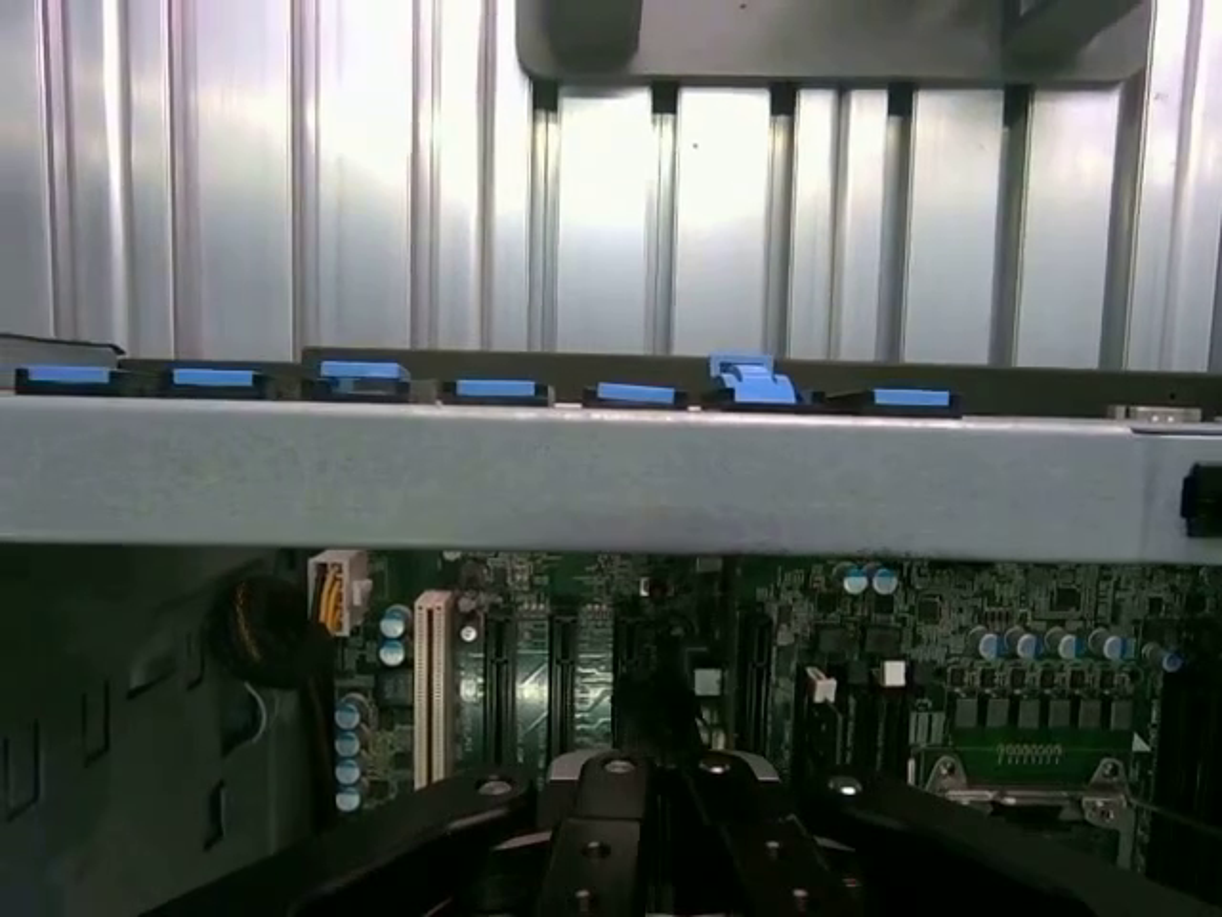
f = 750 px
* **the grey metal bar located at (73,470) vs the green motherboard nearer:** the grey metal bar
